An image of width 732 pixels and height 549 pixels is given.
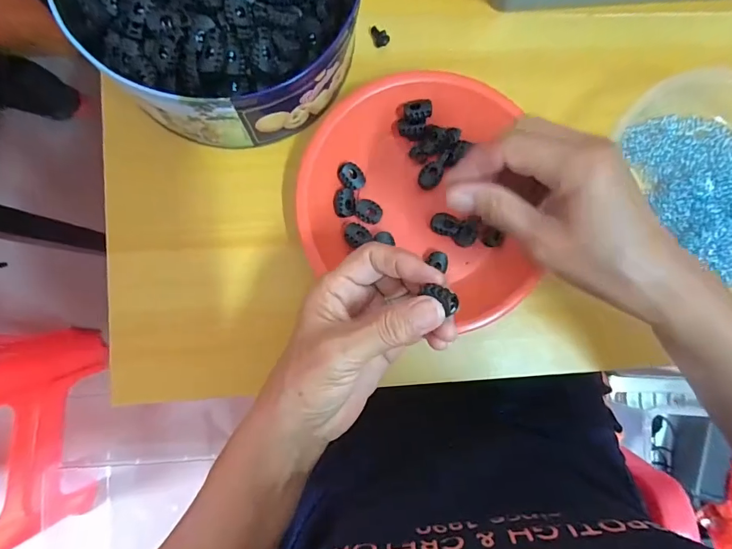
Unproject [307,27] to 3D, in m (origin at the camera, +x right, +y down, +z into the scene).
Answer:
(-0.041, -0.173, 0.295)

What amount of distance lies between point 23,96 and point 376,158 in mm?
854

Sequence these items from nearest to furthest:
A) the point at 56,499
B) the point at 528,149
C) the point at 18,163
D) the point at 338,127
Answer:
the point at 528,149, the point at 338,127, the point at 56,499, the point at 18,163

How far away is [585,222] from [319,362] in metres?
0.16

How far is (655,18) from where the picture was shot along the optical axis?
372 mm

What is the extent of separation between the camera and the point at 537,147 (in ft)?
0.73

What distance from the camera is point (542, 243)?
22.9cm

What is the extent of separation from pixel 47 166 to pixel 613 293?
3.323 ft

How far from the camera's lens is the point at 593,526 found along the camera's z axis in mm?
216

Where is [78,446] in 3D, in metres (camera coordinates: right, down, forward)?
(-0.539, 0.322, 0.791)

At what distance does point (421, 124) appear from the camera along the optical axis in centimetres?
32.6

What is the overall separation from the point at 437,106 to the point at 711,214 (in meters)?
0.24

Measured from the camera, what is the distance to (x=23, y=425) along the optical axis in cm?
64.4

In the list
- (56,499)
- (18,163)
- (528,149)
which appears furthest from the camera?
(18,163)

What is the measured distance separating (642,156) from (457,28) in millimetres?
188

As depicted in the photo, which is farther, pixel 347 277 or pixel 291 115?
pixel 291 115

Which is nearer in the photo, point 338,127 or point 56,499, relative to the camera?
point 338,127

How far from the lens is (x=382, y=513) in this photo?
0.31m

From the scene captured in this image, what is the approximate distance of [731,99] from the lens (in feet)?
1.15

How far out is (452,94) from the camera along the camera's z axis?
1.082 ft

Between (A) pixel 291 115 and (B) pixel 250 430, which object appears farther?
(A) pixel 291 115

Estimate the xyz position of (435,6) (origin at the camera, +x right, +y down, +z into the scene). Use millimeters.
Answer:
(59, -228, 358)

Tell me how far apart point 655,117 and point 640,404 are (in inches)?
19.42
